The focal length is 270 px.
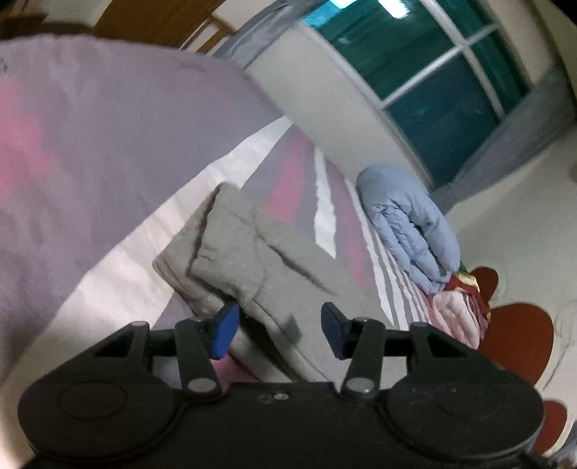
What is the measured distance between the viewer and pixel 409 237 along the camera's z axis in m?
0.94

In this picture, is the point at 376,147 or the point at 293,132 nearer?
the point at 293,132

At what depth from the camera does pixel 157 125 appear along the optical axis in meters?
0.28

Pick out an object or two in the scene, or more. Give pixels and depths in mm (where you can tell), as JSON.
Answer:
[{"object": "grey fleece pants", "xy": [260, 259]}, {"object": "folded pale blue quilt", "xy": [407, 223], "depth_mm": 923}]

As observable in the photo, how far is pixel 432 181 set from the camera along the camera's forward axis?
1746mm

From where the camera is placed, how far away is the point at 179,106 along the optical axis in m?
0.35

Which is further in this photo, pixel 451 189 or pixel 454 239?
pixel 451 189

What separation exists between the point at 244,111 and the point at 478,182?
5.954 ft

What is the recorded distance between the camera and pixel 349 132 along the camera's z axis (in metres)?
1.58

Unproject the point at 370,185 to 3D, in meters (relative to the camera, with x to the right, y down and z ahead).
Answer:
(0.358, -0.250, 1.038)

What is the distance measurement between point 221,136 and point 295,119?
51.34 inches

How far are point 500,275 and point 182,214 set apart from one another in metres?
1.87

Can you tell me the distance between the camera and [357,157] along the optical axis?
1673 mm

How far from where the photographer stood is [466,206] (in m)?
1.78

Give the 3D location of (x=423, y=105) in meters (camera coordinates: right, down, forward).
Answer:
(0.963, -0.966, 1.463)

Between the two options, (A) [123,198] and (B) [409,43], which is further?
(B) [409,43]

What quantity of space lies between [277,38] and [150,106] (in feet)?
4.65

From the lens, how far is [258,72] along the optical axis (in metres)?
1.38
